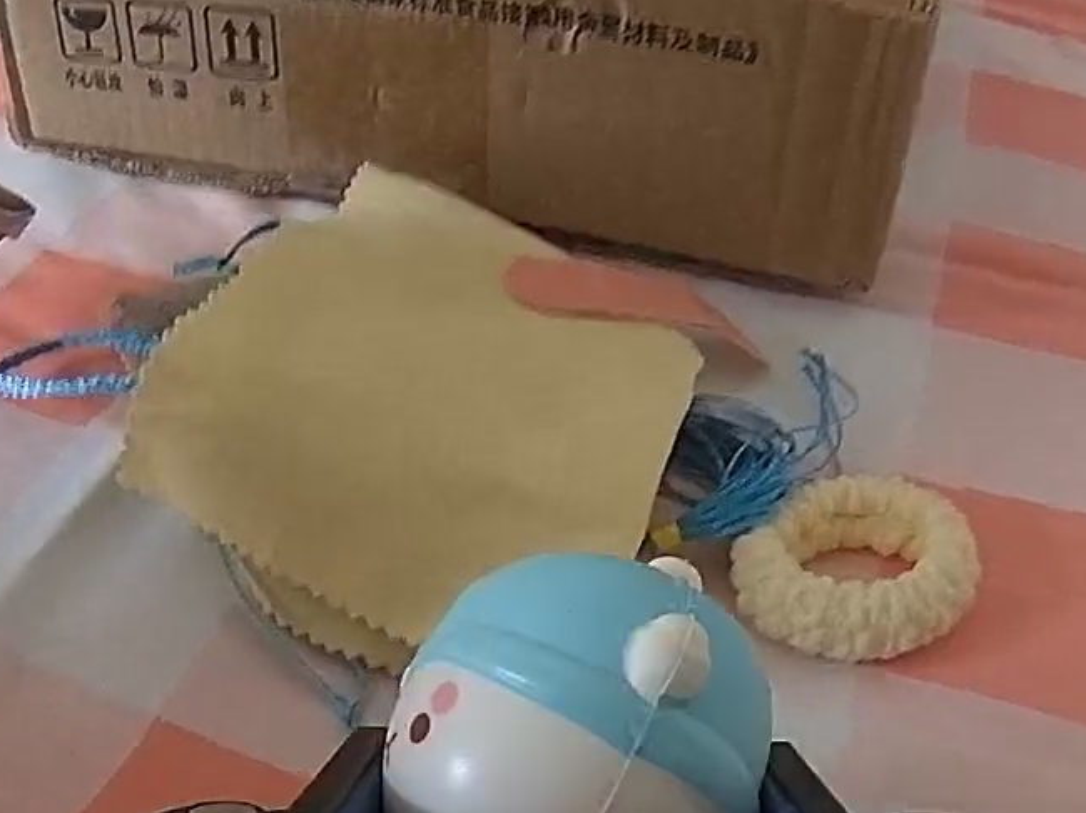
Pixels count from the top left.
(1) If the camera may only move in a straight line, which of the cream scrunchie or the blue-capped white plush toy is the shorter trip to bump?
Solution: the blue-capped white plush toy
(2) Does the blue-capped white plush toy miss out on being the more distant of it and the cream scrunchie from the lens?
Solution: yes
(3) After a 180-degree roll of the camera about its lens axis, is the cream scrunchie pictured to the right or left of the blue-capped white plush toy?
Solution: left
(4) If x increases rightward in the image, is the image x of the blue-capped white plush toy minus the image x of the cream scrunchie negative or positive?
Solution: negative
